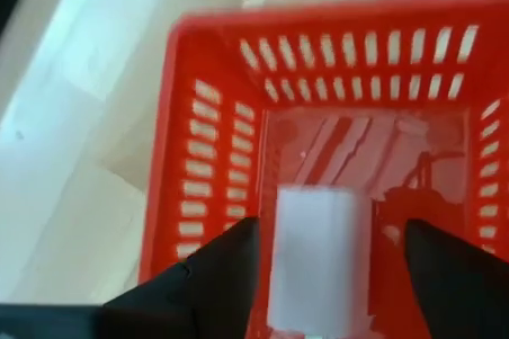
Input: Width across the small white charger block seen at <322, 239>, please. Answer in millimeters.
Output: 30 millimeters
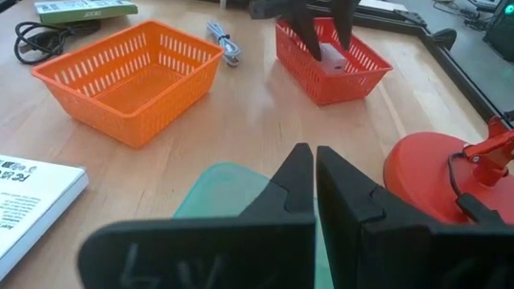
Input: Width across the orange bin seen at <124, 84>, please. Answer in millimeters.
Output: 150 millimeters
